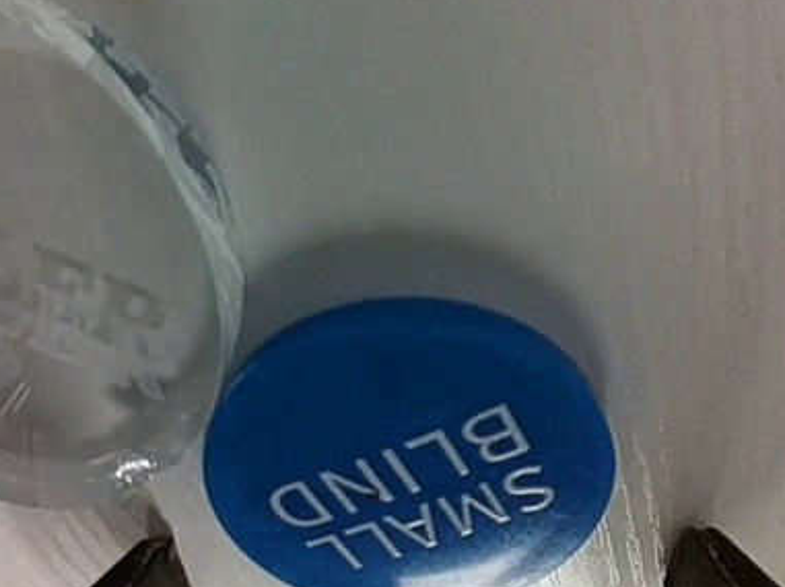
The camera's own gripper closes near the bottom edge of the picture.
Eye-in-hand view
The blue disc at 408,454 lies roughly 3.1cm from the fingertips.
